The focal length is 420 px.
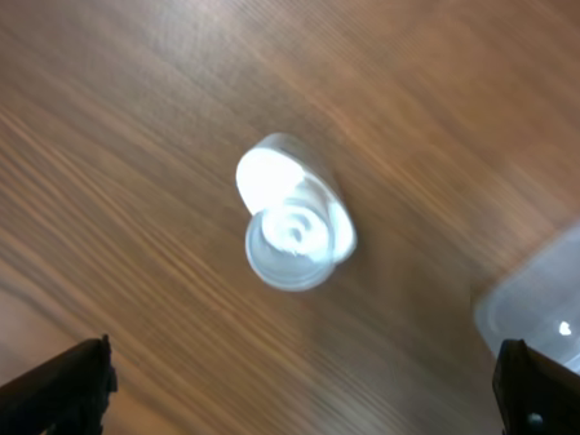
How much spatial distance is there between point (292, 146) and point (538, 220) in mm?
169

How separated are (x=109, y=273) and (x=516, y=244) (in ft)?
0.919

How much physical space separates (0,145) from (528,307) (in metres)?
0.373

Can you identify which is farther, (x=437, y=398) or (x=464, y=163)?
(x=437, y=398)

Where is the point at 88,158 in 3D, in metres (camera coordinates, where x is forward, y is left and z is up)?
(0.277, 0.131, 0.039)

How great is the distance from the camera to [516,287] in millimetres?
282

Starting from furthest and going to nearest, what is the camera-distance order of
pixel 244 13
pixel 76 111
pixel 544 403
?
1. pixel 76 111
2. pixel 244 13
3. pixel 544 403

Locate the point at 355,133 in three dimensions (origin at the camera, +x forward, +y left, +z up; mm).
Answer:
(263, -42, 53)

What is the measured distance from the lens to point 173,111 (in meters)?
0.266

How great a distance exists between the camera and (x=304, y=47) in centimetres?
25.2

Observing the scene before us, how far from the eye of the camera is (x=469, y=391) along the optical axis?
0.305 metres

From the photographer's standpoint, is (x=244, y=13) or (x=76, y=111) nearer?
(x=244, y=13)

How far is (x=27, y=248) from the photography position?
0.297m

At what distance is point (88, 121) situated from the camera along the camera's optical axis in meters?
0.271

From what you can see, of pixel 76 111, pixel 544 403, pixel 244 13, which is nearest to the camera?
pixel 544 403

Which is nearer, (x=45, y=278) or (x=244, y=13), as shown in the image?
(x=244, y=13)

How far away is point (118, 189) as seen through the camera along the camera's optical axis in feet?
0.924

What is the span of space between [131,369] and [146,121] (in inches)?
7.24

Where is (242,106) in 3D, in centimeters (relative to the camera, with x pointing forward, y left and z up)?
(26.3, 3.0, 6.9)

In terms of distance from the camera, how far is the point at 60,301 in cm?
30.7

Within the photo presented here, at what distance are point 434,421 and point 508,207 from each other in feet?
0.560

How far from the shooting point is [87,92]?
0.267 m

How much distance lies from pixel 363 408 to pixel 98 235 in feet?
0.752
